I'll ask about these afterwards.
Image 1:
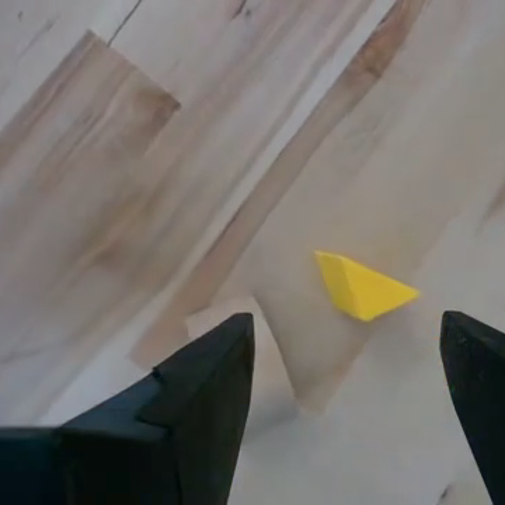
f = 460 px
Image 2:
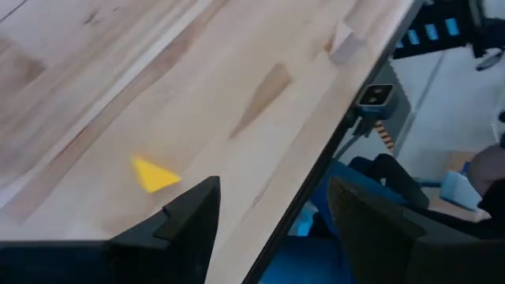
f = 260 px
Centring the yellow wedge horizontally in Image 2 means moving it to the right.
